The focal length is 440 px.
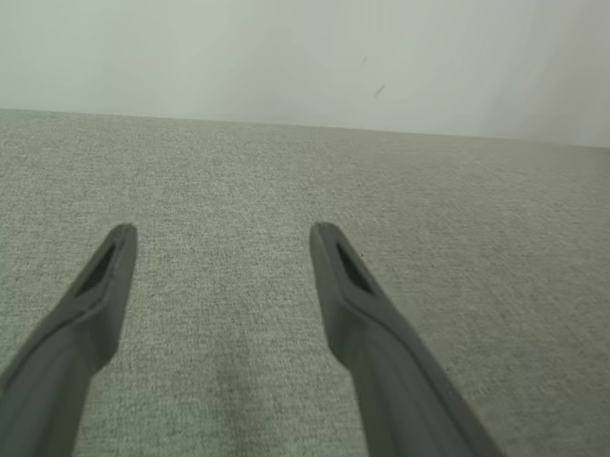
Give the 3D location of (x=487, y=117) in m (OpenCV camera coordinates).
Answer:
(0.240, -0.150, 0.633)

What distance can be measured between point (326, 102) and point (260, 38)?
116 mm

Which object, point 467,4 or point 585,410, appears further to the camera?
point 467,4

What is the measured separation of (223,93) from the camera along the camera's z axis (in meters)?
0.489

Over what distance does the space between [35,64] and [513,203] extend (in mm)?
445

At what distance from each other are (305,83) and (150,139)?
282 millimetres

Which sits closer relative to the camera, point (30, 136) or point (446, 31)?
point (30, 136)

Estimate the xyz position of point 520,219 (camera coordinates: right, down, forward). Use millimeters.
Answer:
(123, -6, 283)

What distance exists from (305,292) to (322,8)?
1.300 feet

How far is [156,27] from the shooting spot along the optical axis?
1.392ft

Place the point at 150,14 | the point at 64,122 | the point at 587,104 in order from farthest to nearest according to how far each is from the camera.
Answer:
the point at 587,104, the point at 150,14, the point at 64,122

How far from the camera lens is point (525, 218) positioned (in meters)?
0.287

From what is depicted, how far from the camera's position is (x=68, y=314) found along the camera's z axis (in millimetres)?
74

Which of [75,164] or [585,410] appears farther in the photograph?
[75,164]

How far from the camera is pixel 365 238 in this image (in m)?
0.225

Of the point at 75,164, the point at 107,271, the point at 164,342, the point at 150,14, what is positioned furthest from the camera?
the point at 150,14

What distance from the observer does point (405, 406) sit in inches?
2.67

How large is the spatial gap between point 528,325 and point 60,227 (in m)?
0.203

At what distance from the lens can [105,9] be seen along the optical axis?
39.7cm

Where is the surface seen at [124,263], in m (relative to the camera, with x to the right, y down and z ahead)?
(-0.039, 0.008, 0.090)

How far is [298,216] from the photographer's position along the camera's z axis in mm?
229

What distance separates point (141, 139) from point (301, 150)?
0.361 ft

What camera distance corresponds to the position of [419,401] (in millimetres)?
68
